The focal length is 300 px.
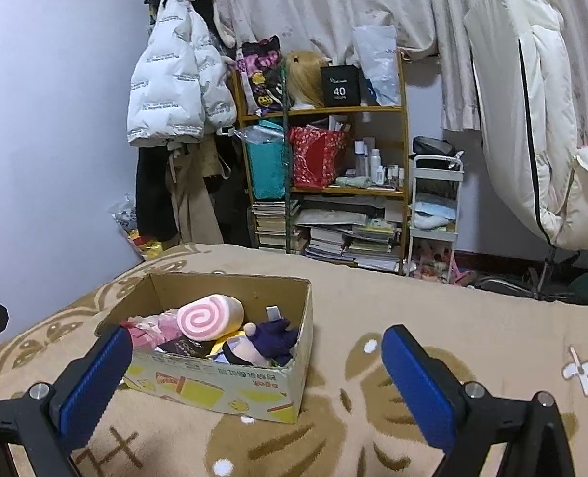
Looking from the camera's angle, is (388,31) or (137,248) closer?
(388,31)

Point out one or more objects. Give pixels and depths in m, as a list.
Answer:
- pink swirl roll plush (209, 318): 0.347 m
- purple-haired doll (259, 345): 0.290 m

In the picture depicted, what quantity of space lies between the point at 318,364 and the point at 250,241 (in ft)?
3.56

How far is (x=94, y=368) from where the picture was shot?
68 mm

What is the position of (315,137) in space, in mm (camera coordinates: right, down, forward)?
(92, -393, 1114)

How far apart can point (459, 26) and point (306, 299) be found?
1.16 m

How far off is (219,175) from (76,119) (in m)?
0.75

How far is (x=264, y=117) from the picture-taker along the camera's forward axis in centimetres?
115.4

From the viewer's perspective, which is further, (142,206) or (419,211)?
(142,206)

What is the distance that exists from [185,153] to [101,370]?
1263 mm

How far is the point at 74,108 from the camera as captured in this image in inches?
38.70

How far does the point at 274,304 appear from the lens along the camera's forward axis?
39.1cm

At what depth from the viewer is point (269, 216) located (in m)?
1.29

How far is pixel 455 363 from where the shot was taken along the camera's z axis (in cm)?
34.2

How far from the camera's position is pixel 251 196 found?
4.273 feet

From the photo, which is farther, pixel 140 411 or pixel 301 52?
pixel 301 52

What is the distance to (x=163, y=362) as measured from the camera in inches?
10.70

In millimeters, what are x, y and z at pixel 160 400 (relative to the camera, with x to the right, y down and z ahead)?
(-169, 214, 319)
